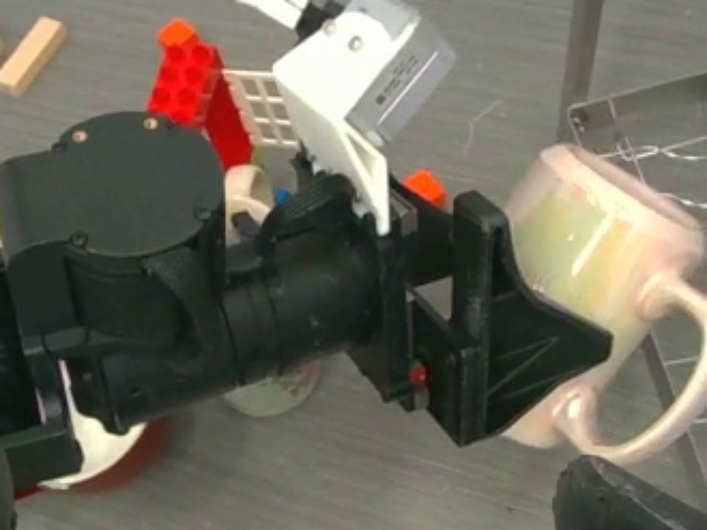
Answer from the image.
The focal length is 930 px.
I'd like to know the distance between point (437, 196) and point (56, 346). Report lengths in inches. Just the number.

15.6

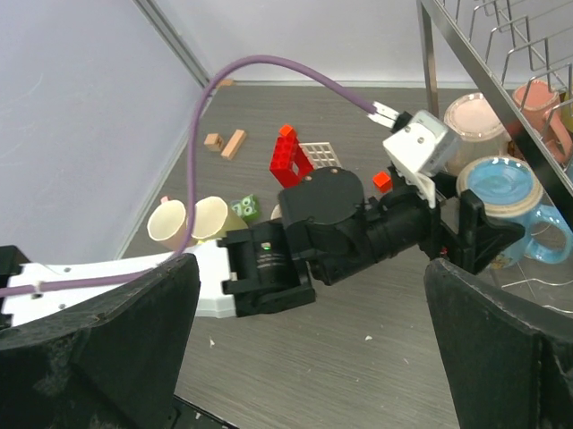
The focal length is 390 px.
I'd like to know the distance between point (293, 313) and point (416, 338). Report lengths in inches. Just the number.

8.2

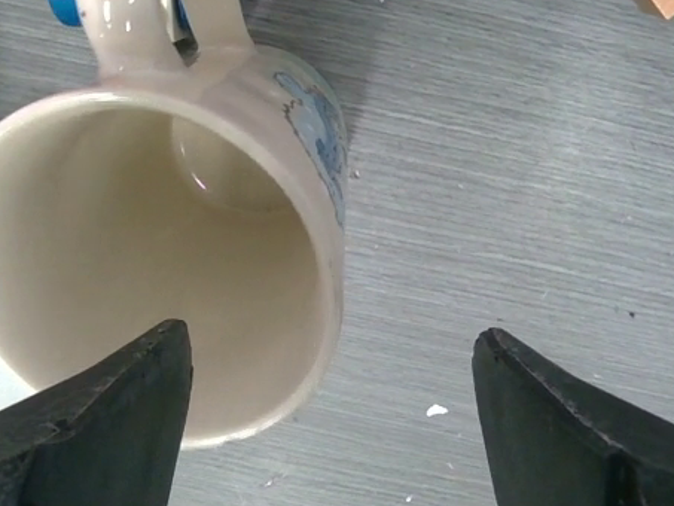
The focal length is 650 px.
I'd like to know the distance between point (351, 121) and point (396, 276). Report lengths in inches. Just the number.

2.9

